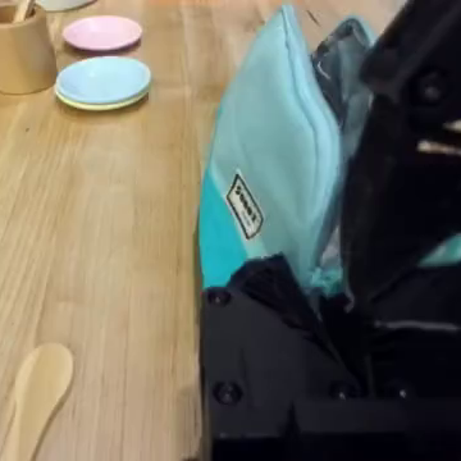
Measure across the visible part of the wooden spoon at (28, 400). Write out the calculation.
True span ≈ 2.0 cm
Edge pixels: (14, 396), (55, 409)
Apparent span = √((55 − 14)² + (409 − 396)²) = 43 px
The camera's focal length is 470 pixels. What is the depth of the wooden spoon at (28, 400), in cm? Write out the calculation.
Depth = focal length × true span ÷ apparent span = 470 × 2.0 ÷ 43 = 21.9 cm
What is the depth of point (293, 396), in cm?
10.0
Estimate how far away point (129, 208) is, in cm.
30.0
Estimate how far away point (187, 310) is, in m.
0.244
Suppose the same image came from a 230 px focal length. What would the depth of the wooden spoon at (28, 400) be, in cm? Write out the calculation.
Depth = focal length × true span ÷ apparent span = 230 × 2.0 ÷ 43 = 10.7 cm
